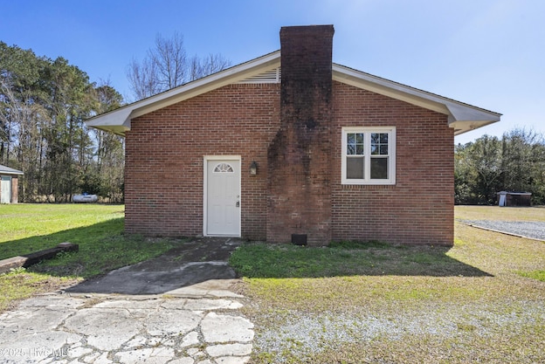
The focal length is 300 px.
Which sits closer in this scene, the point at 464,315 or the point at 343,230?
the point at 464,315

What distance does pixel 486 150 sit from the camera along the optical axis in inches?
1123

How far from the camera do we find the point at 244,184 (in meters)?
8.07

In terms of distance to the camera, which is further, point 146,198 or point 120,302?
point 146,198

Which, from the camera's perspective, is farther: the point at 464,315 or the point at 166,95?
the point at 166,95

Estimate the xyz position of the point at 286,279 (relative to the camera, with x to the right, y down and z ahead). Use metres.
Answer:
(0.23, 1.55, 4.69)

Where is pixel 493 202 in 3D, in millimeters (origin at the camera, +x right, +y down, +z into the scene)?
(19844, 1801, 26501)

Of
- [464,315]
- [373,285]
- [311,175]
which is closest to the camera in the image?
[464,315]

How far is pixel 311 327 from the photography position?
3103 millimetres

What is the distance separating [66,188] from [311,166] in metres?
27.6

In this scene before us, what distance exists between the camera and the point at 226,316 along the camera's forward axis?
3.39 meters

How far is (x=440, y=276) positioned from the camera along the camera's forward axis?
16.4 ft

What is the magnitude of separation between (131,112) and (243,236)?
451 cm

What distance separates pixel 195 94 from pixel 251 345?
6978 mm

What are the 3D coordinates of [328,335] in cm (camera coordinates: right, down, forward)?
(56, 154, 295)

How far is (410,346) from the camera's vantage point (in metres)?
2.75

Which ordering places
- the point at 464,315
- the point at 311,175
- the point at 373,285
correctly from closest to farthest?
1. the point at 464,315
2. the point at 373,285
3. the point at 311,175

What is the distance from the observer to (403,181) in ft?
24.9

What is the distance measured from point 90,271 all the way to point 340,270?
433cm

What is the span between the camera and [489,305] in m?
3.73

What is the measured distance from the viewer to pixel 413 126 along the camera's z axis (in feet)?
24.8

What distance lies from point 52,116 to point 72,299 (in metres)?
32.3

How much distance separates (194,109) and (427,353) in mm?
7522
